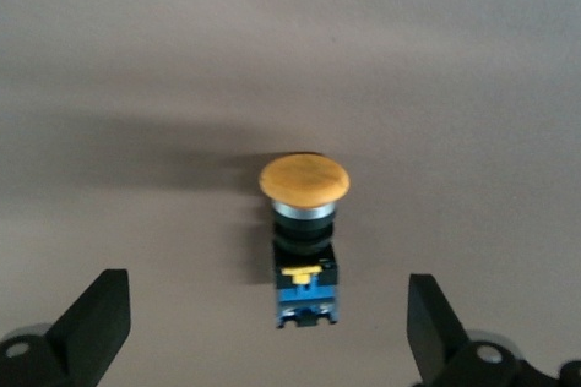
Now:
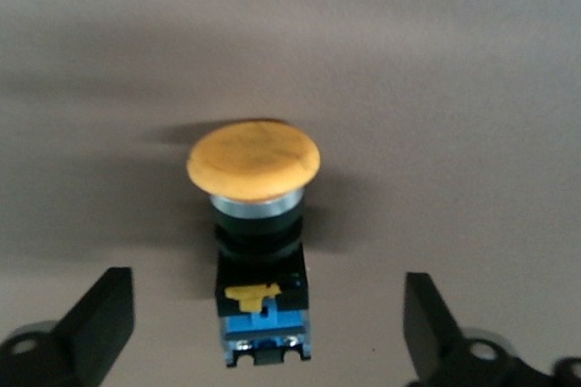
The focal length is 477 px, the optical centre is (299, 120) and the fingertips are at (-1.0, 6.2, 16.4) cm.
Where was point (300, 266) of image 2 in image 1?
[331, 254]
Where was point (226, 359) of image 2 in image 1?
[277, 322]
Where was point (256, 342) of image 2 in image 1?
[299, 309]
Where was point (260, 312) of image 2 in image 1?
[304, 286]
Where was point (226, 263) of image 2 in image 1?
[279, 251]
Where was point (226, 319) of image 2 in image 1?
[280, 290]
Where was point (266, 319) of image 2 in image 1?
[307, 291]
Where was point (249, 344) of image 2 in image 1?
[293, 311]
